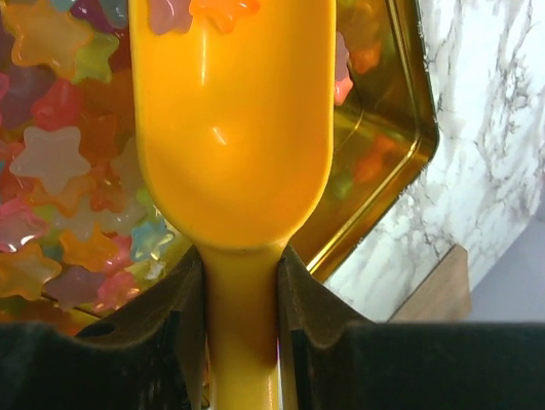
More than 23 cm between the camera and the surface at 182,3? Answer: no
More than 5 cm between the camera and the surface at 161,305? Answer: yes
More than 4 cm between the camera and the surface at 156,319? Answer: yes
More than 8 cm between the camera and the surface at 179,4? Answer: yes
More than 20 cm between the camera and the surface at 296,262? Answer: no
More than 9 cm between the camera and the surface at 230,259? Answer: yes
